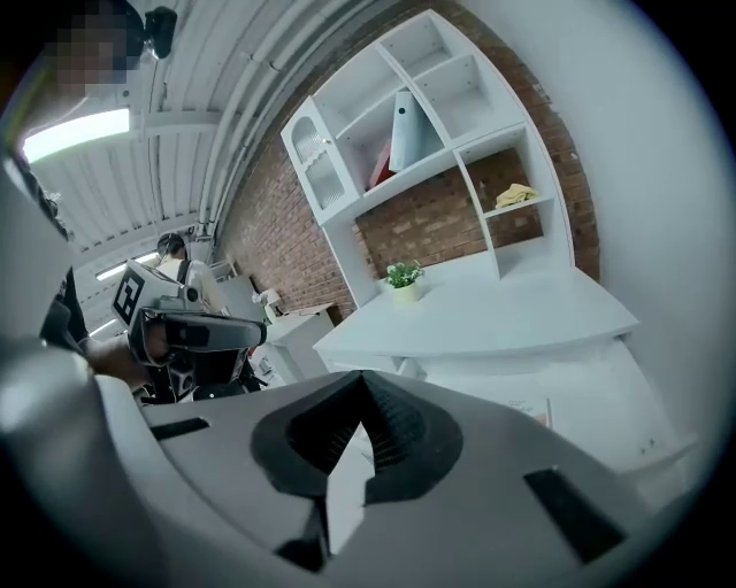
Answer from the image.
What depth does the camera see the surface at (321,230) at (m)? 1.356 metres
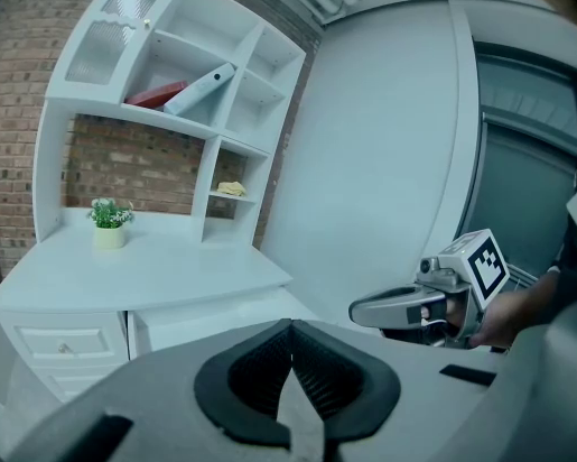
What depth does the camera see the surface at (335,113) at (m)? 0.940 metres
